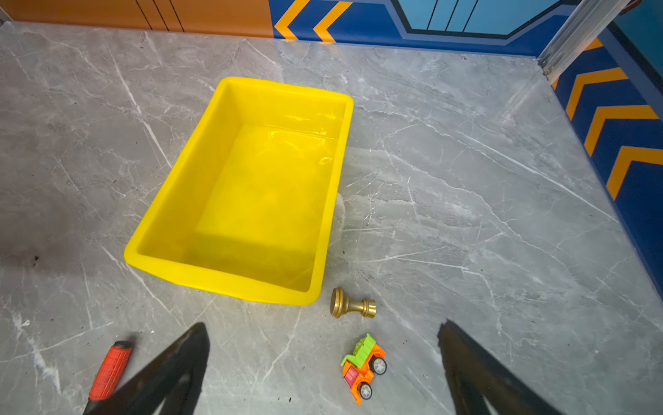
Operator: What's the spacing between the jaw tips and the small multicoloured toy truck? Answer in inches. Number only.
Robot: 6.0
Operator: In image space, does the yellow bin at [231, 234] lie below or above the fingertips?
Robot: above
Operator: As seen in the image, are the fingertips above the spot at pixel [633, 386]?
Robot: yes
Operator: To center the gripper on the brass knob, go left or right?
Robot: right
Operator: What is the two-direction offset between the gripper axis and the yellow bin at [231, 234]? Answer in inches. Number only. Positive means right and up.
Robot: -4.5, -3.1
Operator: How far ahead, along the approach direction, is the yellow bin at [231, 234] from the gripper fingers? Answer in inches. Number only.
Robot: 7.2
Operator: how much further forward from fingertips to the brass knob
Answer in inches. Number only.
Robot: 4.1
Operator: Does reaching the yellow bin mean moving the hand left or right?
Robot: left
